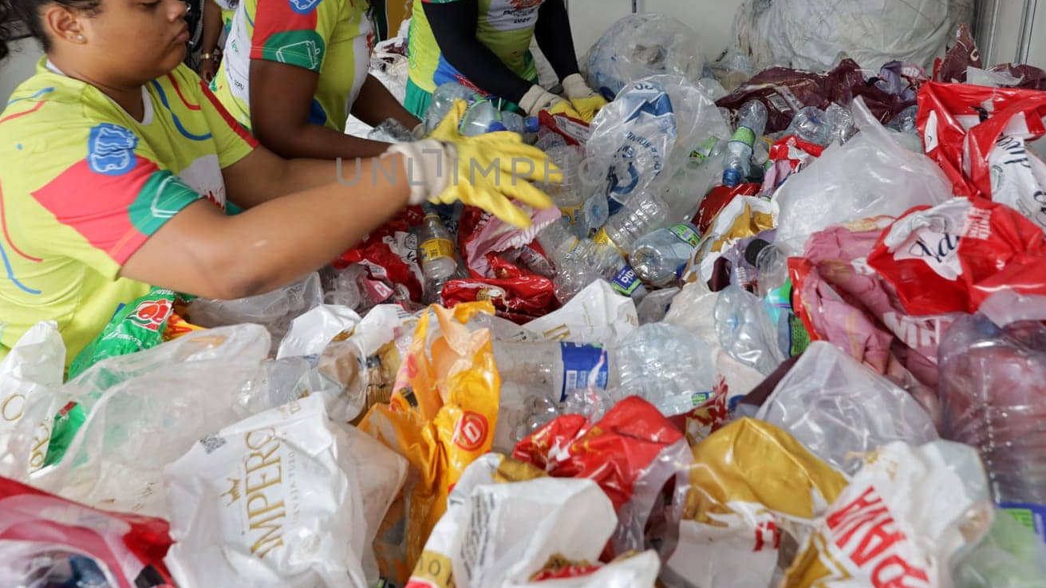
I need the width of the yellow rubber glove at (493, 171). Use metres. 0.109 meters.
